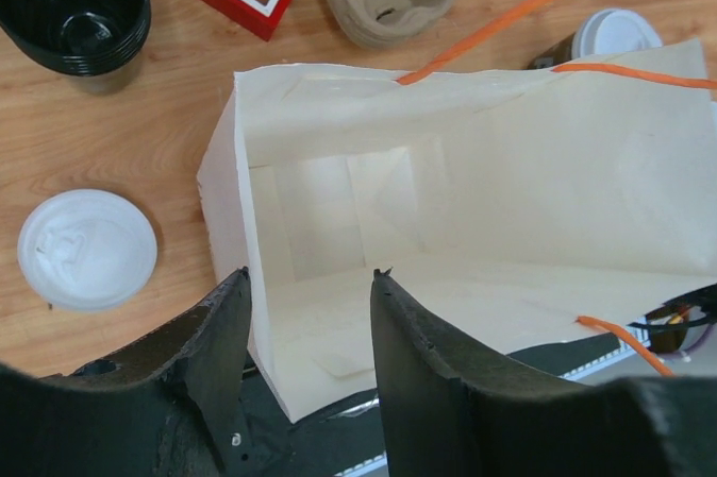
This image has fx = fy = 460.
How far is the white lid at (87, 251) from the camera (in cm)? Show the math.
True size ≈ 9.0 cm
Edge pixels: (87, 190), (87, 310)
Size in pixels = 310 − 190 = 120 px
Depth = focal length × true size / size in pixels = 460 × 9.0 / 120 = 34.5 cm
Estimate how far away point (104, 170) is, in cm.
37.9
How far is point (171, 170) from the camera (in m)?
0.40
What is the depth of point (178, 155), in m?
0.40
